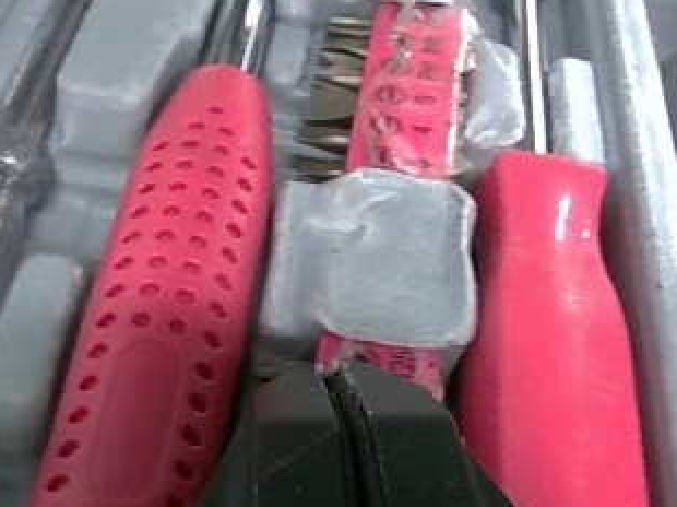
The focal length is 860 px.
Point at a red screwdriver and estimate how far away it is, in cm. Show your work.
Position in the image: (549, 401)
Edge pixels: (472, 346), (626, 327)
Apparent size = sqrt((626 - 472)**2 + (346 - 327)**2) = 155 px
Actual size ~ 2.0 cm
Distance = focal length * actual size / apparent size = 860 * 2.0 / 155 = 11.1 cm
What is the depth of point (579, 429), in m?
0.098
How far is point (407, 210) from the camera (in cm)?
11.9
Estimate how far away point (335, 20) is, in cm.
15.1
